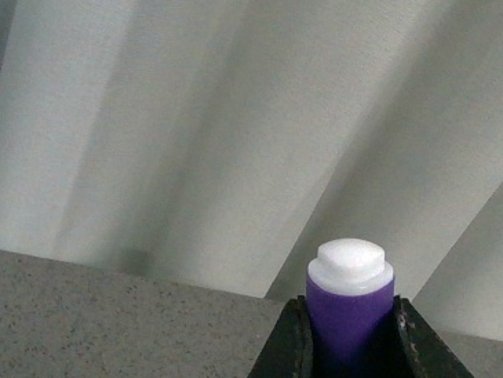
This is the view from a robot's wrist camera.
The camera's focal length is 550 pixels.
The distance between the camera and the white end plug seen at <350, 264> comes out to 9 cm.
